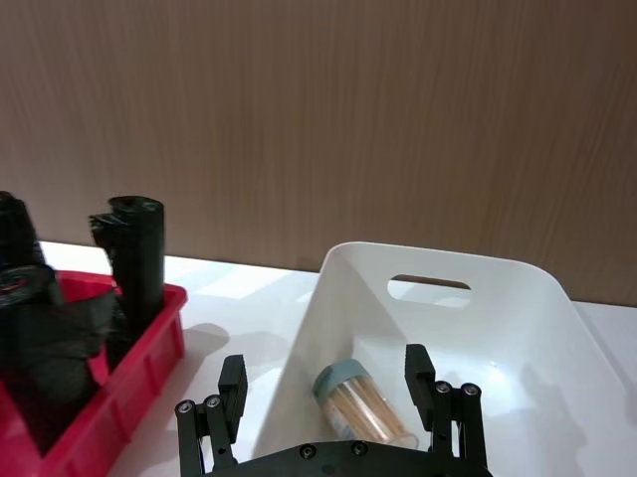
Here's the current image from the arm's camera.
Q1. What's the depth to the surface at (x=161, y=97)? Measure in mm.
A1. 452 mm

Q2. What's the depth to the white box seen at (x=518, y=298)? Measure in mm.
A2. 347 mm

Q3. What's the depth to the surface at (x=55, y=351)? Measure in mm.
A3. 223 mm

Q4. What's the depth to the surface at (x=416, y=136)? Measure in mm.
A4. 423 mm

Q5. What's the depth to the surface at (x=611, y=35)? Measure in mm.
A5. 350 mm

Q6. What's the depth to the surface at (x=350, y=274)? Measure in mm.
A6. 369 mm

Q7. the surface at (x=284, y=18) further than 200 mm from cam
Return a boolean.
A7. true

